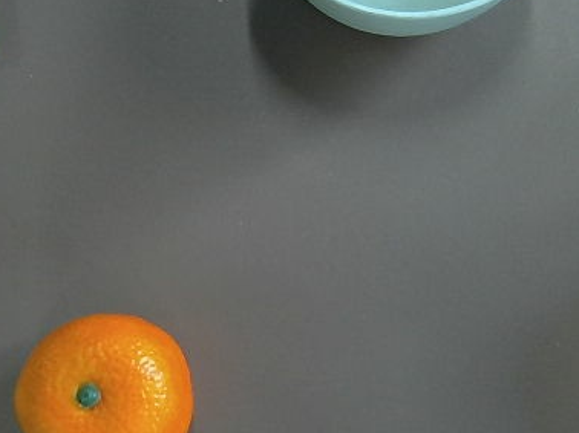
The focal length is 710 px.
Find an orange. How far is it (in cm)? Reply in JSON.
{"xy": [104, 386], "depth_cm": 27.8}
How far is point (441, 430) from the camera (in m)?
0.315
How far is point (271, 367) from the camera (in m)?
0.326
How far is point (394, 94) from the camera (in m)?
0.343
